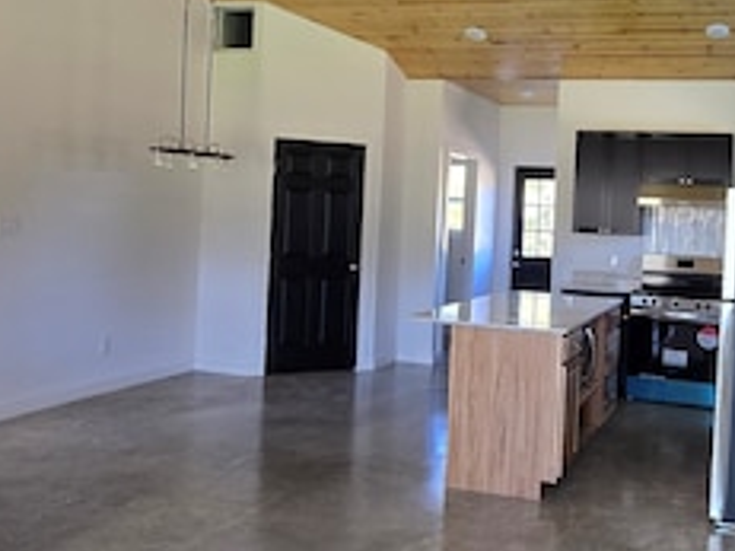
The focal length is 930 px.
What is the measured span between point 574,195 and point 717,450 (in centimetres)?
389

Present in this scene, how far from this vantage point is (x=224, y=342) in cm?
792

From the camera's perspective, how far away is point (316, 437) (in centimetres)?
581

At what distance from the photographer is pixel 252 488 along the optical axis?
478 centimetres

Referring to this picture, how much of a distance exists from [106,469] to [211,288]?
2.94m

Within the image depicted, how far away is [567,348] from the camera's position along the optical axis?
4634 mm

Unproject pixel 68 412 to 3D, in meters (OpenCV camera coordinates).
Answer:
(-1.85, 0.86, 6.45)

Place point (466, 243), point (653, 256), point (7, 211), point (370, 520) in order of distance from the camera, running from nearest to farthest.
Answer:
point (370, 520)
point (7, 211)
point (653, 256)
point (466, 243)

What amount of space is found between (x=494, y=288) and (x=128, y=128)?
4.95m

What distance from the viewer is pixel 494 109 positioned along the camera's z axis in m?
9.82

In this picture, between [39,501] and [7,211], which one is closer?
[39,501]

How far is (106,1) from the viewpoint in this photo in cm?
656

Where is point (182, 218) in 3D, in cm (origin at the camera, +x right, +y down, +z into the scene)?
(-141, -47, 771)

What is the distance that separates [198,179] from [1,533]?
161 inches

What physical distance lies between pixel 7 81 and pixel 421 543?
3808 mm

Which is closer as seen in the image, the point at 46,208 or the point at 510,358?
the point at 510,358

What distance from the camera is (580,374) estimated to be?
5109 millimetres

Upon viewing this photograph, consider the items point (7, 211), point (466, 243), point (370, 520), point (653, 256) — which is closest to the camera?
point (370, 520)

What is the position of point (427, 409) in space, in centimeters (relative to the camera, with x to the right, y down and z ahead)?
(45, 93, 659)

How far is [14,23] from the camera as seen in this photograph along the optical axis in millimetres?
5928

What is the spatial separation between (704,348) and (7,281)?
15.5 ft

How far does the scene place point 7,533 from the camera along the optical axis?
4.21 m

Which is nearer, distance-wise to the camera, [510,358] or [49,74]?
[510,358]
